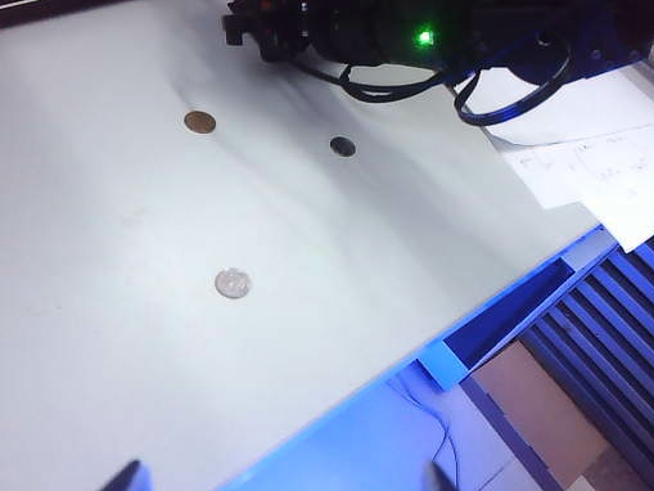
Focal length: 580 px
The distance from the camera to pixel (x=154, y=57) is 41.4cm.
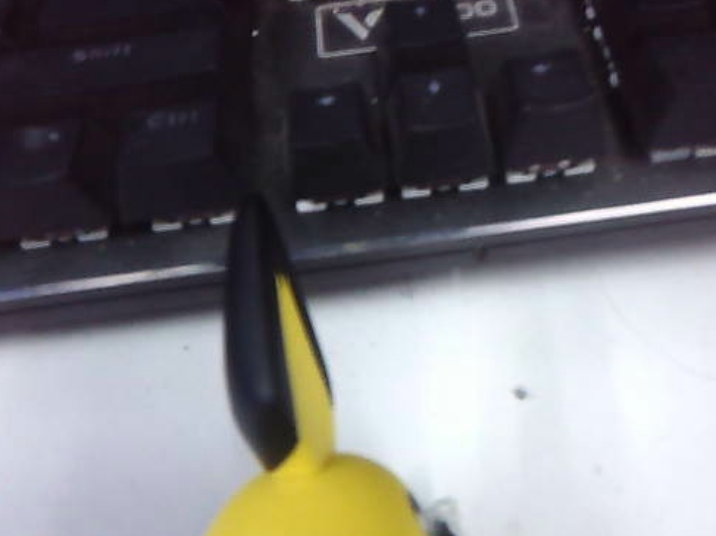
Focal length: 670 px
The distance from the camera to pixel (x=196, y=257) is 12.2cm.
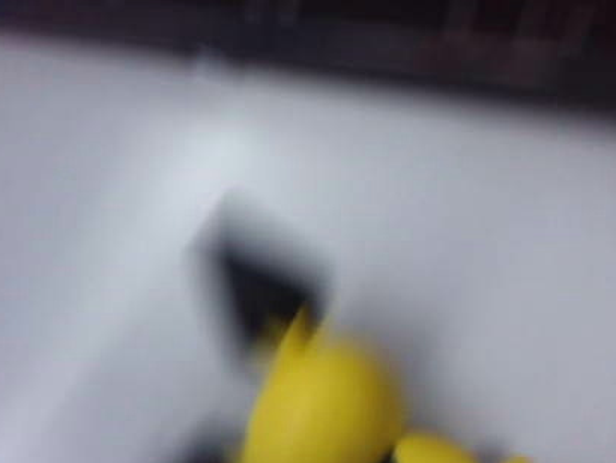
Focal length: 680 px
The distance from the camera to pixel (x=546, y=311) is 15.3cm.
